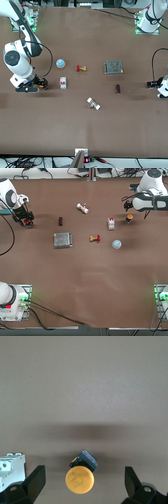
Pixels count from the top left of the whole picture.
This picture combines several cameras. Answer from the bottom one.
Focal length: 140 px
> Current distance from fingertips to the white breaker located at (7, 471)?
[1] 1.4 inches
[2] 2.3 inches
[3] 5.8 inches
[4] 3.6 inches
3
